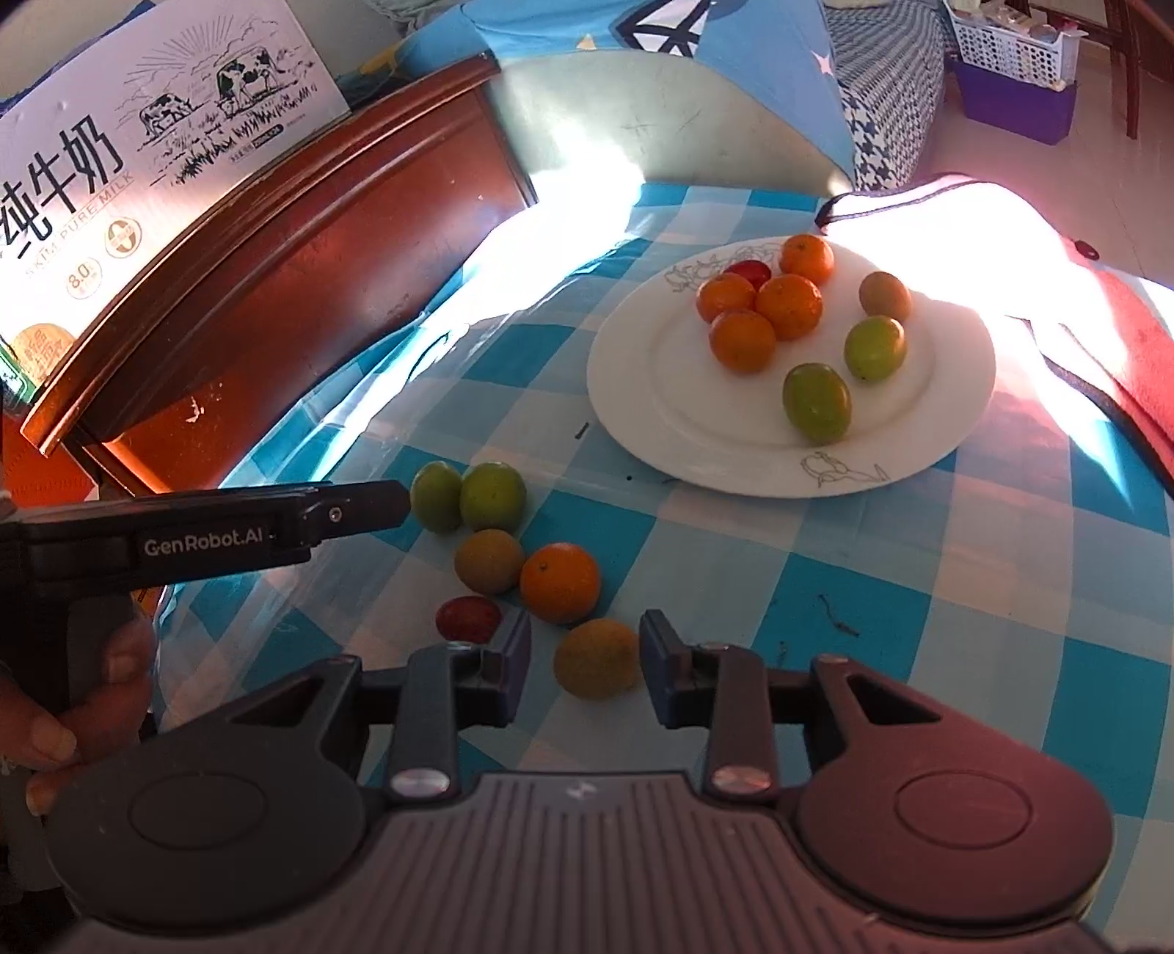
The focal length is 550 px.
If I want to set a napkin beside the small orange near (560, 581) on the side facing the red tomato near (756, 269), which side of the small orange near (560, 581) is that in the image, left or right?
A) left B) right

B)

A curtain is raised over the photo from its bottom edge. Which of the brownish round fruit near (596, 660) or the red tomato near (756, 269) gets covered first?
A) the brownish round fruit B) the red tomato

A)

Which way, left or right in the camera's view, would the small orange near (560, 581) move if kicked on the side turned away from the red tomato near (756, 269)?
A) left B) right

B)

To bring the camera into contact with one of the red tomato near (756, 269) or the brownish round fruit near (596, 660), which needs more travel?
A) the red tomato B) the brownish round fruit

A)

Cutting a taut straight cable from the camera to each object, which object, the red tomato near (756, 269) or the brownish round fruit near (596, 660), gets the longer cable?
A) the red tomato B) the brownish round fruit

A)

